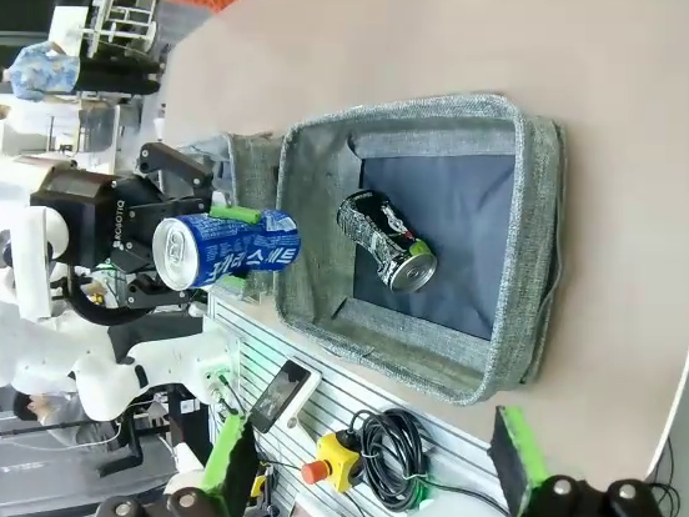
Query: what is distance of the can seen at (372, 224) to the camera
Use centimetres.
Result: Somewhere near 43.2 centimetres.
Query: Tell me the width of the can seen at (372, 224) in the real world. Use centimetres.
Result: I'd put it at 4.4 centimetres.
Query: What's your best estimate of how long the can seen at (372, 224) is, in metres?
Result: 0.115 metres or so.
